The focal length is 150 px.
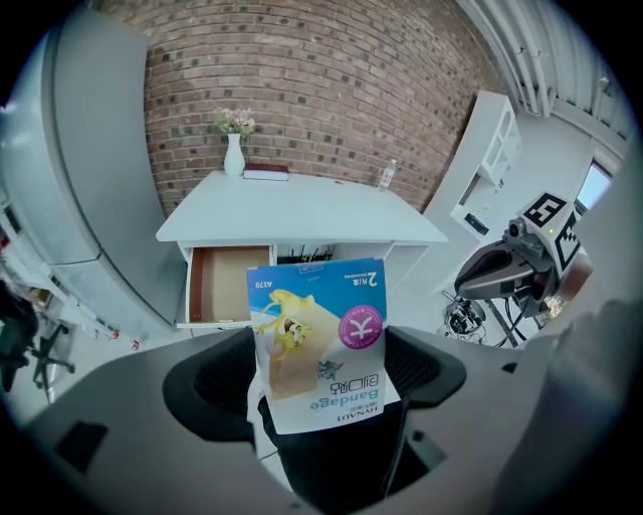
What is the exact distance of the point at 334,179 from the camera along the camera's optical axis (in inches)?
39.03

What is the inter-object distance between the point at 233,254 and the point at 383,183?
1055 millimetres

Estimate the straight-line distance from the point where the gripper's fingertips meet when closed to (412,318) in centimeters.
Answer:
149.3

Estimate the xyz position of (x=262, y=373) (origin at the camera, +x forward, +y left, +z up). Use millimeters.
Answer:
(85, 40, -80)

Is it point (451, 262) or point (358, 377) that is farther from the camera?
point (451, 262)

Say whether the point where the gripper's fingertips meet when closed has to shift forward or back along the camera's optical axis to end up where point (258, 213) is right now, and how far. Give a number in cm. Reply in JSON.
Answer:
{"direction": "forward", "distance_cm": 38.6}

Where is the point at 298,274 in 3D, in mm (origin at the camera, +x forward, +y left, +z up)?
(92, 14, -11)

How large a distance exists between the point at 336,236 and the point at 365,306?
41.9cm

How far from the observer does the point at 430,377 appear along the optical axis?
4.9 centimetres

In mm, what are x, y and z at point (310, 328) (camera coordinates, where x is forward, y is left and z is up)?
(90, 6, -45)

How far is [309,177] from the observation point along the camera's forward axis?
90.8 centimetres

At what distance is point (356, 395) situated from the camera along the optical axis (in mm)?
90

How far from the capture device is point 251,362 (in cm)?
8.3

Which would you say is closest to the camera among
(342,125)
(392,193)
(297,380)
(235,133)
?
(297,380)

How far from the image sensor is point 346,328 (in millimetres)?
94

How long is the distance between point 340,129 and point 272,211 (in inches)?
28.93

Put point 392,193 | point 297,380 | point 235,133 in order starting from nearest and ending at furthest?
1. point 297,380
2. point 235,133
3. point 392,193

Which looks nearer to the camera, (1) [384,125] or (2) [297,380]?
(2) [297,380]

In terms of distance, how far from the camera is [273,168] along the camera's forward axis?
749 millimetres

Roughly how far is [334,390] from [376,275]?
9.0 cm

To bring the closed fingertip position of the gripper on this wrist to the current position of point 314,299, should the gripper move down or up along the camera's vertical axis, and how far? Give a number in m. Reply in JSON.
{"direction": "up", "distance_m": 0.027}

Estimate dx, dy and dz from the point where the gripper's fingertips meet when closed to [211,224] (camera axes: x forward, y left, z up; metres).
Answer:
(0.295, 0.345, 0.153)

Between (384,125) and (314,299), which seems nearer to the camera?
(314,299)

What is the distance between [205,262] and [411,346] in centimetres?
73.8

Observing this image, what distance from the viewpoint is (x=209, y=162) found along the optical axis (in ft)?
2.27

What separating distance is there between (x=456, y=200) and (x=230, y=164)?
5.843 ft

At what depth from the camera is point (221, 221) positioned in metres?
0.42
